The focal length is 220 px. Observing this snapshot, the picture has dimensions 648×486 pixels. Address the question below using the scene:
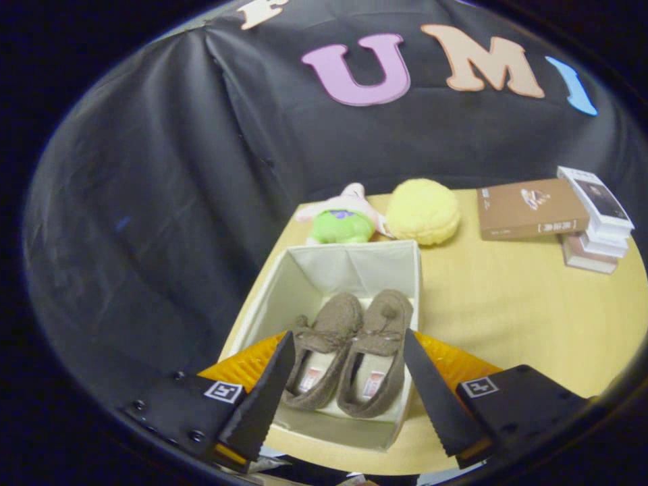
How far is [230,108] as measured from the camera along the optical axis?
24.12 inches

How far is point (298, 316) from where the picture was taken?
34.3 centimetres

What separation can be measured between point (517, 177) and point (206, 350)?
1.362 meters

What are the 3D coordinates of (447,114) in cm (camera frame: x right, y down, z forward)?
(35.3, -45.7, 48.2)

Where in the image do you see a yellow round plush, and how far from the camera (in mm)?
(422,210), 400 mm

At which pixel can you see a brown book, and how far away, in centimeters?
(532,209), 31.3 centimeters

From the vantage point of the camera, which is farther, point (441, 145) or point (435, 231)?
point (441, 145)

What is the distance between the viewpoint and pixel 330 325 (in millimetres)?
322

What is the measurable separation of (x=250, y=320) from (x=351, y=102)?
72.5 cm

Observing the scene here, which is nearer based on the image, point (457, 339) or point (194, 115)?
point (457, 339)

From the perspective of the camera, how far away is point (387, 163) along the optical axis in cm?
69.2

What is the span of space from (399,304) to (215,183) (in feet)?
2.345

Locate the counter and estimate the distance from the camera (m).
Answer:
(522, 317), 0.246 m

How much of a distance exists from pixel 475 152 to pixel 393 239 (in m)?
0.462

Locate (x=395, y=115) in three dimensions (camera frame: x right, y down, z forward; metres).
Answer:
(0.207, -0.461, 0.557)

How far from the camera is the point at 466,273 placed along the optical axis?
36.0 centimetres

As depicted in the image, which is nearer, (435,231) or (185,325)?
(435,231)

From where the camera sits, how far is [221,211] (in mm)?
736

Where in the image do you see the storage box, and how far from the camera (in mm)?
[266,304], 290 mm

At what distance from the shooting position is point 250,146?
739mm

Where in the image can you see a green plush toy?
(341, 219)

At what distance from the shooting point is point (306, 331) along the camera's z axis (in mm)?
318
